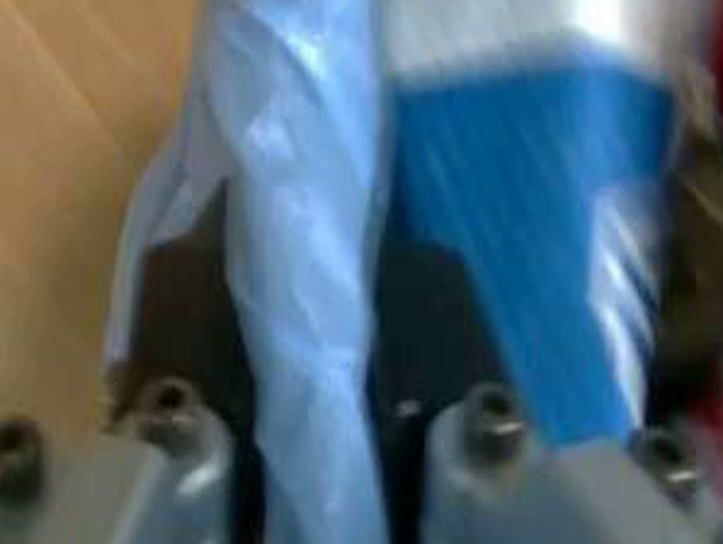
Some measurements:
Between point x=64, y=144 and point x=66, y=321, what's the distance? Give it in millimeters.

Best guess: 61 mm.

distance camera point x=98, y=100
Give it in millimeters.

I'd say 340 mm.

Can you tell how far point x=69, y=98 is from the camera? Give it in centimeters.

Depth: 33.6 cm.

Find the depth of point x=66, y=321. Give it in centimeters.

Roughly 31.2 cm.

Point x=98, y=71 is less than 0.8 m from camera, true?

yes

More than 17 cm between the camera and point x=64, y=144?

yes

